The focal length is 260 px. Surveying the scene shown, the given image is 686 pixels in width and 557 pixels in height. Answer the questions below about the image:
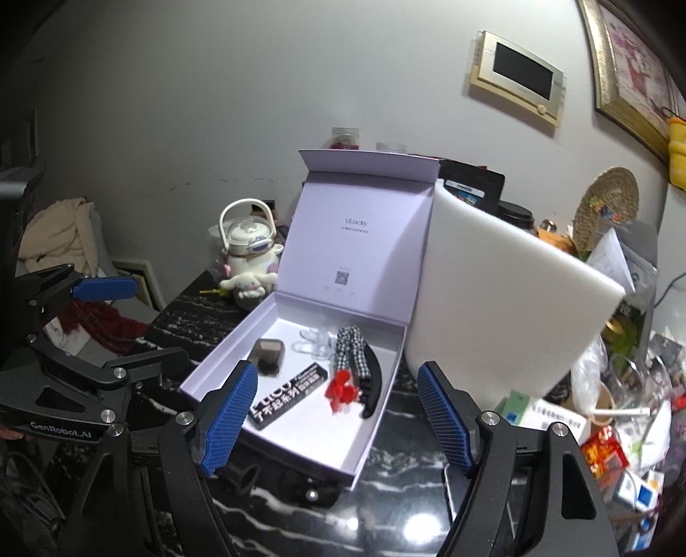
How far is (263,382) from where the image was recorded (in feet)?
1.127

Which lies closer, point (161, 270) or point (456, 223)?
point (456, 223)

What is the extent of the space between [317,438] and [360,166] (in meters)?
0.397

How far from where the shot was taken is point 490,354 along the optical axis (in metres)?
0.246

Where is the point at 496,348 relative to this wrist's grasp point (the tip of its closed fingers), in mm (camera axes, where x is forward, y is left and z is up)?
(107, -165, -22)

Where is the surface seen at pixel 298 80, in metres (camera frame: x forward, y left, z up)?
(0.452, 0.089, 0.481)

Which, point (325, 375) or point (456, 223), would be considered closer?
point (456, 223)

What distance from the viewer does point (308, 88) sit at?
0.460m

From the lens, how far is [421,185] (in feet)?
1.240

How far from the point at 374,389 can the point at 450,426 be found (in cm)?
25.2

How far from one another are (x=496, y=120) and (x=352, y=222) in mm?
421

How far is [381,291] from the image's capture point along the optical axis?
377 millimetres

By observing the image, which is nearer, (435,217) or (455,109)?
(435,217)

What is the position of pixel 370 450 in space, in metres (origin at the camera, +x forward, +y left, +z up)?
(0.267, -0.037, -0.184)

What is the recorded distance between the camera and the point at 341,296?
0.394 m

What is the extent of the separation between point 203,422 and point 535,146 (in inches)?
27.94

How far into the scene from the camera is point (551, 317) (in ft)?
0.567

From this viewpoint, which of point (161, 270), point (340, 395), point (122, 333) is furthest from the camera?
point (161, 270)

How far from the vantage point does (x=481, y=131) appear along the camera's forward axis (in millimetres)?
434

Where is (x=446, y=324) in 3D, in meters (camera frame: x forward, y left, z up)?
(0.294, -0.129, -0.038)

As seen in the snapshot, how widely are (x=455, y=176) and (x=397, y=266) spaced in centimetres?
17.9

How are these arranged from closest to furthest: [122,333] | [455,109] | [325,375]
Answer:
1. [325,375]
2. [455,109]
3. [122,333]

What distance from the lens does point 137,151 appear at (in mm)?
604

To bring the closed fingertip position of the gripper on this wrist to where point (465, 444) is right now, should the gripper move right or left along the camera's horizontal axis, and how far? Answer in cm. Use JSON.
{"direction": "right", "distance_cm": 3.9}

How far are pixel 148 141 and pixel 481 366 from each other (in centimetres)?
101.1

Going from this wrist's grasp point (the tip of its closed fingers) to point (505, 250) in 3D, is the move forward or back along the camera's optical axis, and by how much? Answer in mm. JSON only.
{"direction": "forward", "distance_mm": 64}

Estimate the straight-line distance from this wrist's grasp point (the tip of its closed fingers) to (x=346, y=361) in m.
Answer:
0.225
